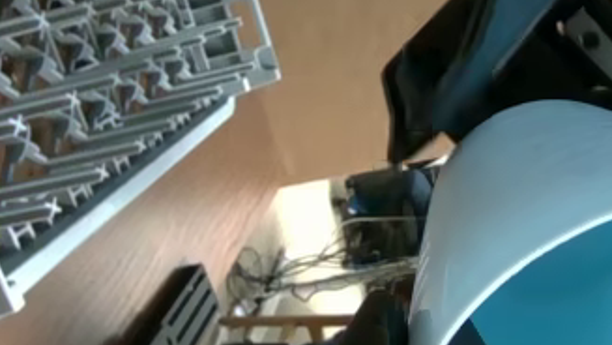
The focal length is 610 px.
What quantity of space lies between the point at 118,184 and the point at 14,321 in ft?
0.446

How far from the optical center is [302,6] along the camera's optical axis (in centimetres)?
90.7

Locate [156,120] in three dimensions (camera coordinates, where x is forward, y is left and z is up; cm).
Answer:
(61.3, 14.0, 5.1)

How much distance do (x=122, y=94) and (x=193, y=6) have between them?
189 millimetres

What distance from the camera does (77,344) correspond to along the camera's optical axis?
53.0 cm

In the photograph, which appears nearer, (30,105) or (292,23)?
(30,105)

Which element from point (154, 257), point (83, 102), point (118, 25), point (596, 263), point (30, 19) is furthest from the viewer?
point (154, 257)

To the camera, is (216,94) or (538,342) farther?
(216,94)

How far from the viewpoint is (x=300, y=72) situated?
3.113 ft

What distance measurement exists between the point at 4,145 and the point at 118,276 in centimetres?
16.6

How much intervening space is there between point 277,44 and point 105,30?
1.253ft

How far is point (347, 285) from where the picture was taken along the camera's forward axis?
9.442ft

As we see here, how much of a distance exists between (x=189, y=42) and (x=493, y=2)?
1.660 feet

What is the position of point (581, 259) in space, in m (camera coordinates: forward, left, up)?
(0.129, -0.061, -0.020)

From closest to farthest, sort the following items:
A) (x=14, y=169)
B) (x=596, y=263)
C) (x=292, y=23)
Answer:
(x=596, y=263) → (x=14, y=169) → (x=292, y=23)

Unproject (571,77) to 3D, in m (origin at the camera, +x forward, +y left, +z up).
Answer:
(0.191, -0.089, 0.031)

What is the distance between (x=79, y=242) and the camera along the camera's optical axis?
0.506 metres

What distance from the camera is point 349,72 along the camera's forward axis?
3.046 feet

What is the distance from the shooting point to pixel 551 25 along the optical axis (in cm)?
18.6

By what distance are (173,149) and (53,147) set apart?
0.146 m

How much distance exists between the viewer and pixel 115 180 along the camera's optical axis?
57.5 centimetres

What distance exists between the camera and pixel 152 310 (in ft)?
2.067

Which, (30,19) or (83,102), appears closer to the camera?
(30,19)
